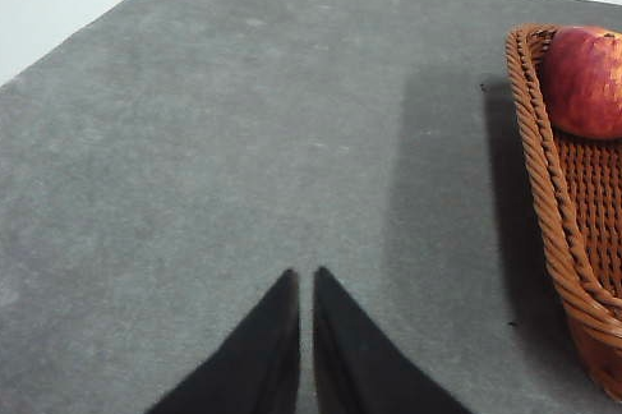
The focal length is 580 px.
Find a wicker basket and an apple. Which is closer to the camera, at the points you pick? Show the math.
Wicker basket: pixel (620, 222), depth ≈ 31.8 cm
Apple: pixel (599, 72), depth ≈ 35.2 cm
Compare the depths: 31.8 < 35.2
Closer to the camera: wicker basket
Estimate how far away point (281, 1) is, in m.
0.60
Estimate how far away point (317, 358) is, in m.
0.11
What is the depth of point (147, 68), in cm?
44.3
